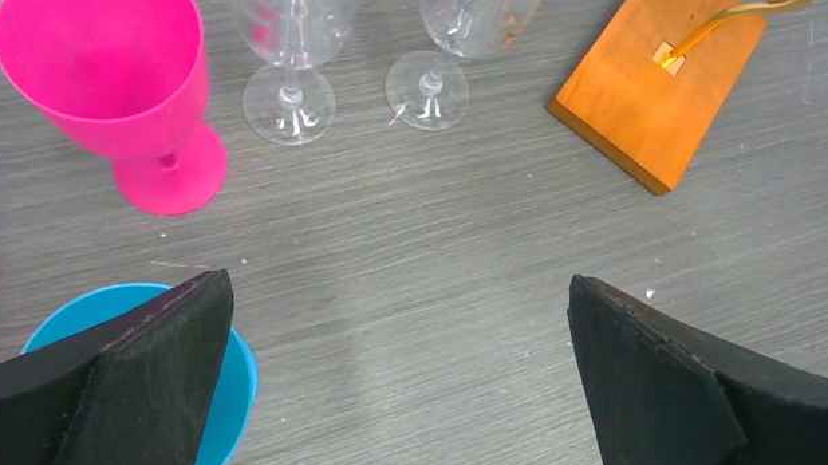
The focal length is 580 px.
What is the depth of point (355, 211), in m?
0.42
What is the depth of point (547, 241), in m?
0.44
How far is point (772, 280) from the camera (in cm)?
47.8
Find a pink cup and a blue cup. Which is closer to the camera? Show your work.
Pink cup: at (98, 22), depth ≈ 28.3 cm
Blue cup: at (94, 307), depth ≈ 22.2 cm
Comparison: 22.2 < 28.3
Closer to the camera: blue cup
